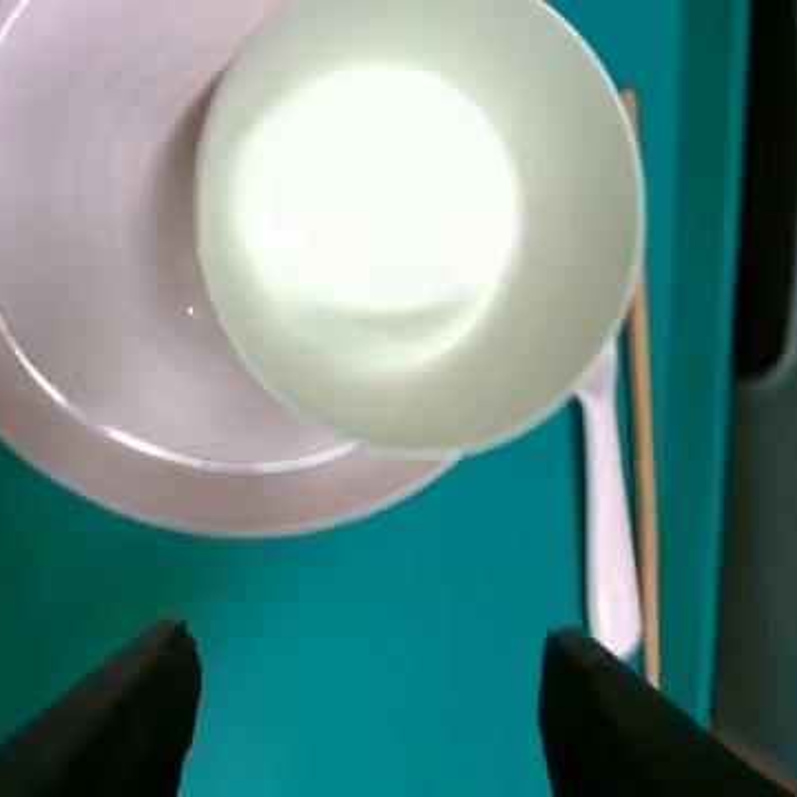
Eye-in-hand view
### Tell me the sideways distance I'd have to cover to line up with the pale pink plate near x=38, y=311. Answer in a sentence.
I'd say 9 centimetres left.

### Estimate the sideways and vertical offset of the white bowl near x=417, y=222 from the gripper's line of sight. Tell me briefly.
Approximately 1 centimetre right and 2 centimetres up.

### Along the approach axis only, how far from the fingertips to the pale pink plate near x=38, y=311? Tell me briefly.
11 centimetres.

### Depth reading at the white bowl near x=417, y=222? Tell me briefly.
Roughly 22 centimetres.

